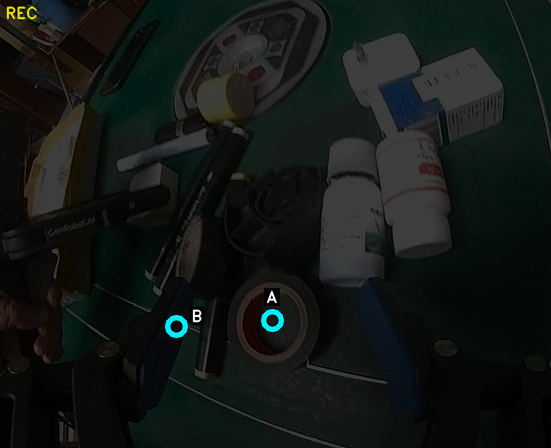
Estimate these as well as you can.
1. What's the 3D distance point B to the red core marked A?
approx 11.0 centimetres
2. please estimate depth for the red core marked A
The camera is 20.1 centimetres from the red core marked A.
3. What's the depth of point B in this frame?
About 9.8 centimetres.
